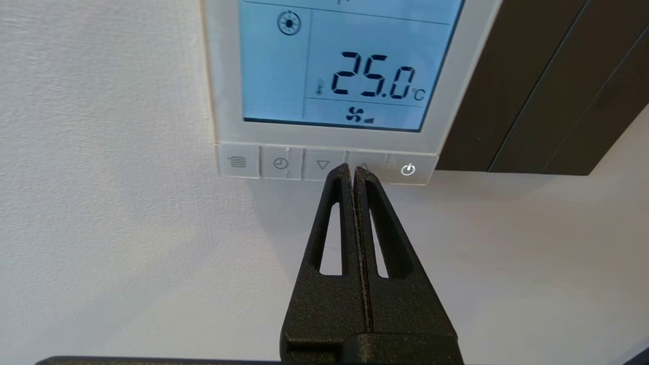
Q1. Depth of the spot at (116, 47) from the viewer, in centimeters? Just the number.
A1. 11.0

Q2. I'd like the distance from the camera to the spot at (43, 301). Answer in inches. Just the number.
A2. 7.2

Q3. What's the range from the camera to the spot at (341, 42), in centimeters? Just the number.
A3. 9.4

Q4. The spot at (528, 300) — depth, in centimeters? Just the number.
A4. 24.8

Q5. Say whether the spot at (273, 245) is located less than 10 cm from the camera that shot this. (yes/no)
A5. no

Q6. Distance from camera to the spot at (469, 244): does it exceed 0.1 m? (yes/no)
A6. yes

